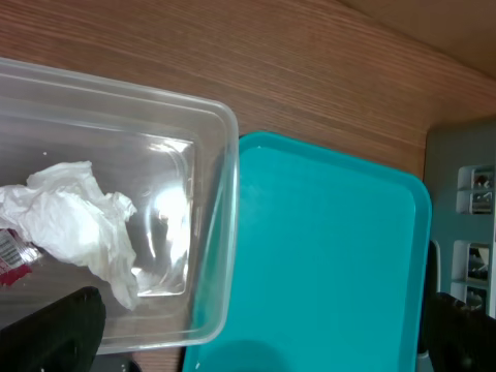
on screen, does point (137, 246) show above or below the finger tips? Above
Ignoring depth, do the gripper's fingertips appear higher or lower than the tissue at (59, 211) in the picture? Lower
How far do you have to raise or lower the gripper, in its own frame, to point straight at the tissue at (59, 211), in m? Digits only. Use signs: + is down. 0.058
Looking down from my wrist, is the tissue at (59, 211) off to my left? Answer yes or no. Yes
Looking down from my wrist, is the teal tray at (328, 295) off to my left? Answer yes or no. No
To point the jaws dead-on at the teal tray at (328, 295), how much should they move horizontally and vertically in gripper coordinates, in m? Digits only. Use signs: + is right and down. [0.076, 0.225]
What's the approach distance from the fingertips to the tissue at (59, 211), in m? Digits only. 0.152
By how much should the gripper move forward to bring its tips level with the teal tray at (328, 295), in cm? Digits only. 23.8
